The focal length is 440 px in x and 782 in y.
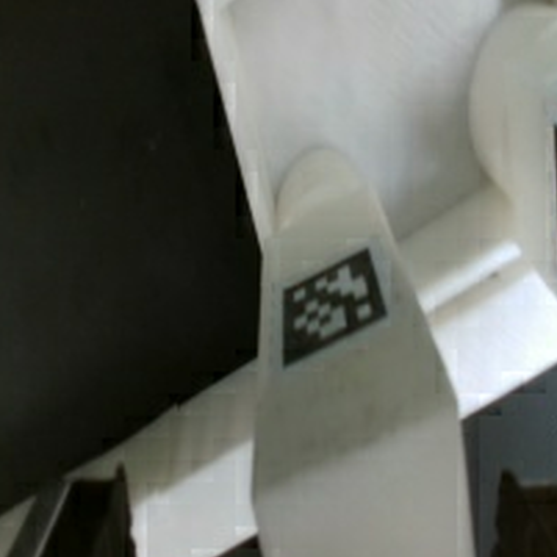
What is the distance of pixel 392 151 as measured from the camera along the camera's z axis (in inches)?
5.75

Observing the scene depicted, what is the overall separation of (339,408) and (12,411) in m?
0.15

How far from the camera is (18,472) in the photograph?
0.578 feet

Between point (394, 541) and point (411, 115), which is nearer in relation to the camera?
point (394, 541)

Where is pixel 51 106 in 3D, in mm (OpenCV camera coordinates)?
(-74, -32, 144)

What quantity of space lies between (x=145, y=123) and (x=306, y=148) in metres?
0.05

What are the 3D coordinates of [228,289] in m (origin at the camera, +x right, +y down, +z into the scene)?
(-0.018, 0.002, 0.159)

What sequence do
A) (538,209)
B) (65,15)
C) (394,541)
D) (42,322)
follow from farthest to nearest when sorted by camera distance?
(42,322)
(65,15)
(538,209)
(394,541)

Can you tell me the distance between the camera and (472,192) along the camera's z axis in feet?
0.49

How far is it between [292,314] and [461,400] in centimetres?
7.2

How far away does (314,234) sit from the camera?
11.2cm

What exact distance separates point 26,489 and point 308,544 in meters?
0.16

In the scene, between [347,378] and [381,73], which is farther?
[381,73]

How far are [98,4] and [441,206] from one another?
4.65 inches

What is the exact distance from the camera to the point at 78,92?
0.14 metres

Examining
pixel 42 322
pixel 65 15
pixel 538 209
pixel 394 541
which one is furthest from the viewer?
pixel 42 322

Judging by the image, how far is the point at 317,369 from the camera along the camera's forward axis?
0.08 meters

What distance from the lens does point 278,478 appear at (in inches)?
2.59

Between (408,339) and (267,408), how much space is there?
0.03m

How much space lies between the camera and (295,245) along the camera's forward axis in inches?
4.46

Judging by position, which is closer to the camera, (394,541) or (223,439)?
(394,541)

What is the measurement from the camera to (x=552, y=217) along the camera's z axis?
4.12 inches

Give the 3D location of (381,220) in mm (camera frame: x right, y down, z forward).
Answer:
(25, -8, 105)
